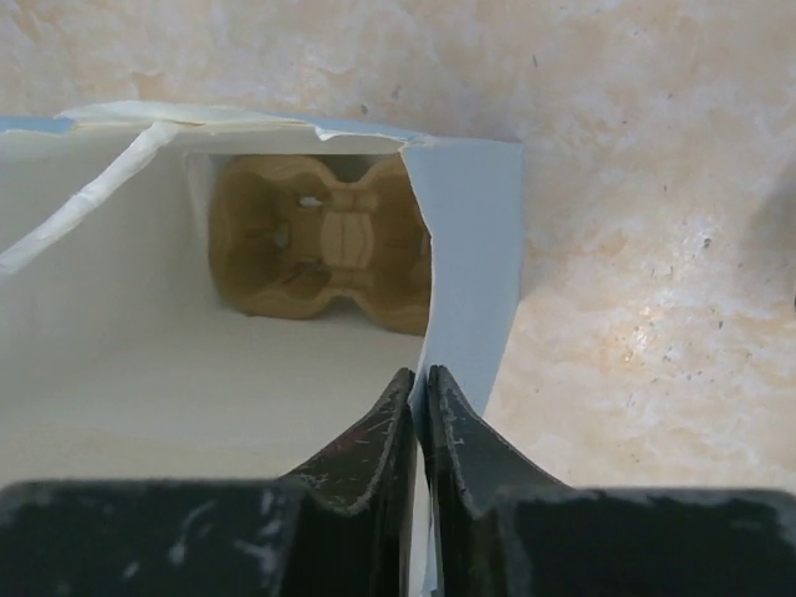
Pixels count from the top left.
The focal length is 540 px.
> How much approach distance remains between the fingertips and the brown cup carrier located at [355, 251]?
16.2 centimeters
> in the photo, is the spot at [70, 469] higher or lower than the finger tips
lower
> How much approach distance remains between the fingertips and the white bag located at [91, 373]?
7.5 centimeters
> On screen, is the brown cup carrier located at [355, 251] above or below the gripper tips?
above
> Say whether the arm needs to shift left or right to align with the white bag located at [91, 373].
left
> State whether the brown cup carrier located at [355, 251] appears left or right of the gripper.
left
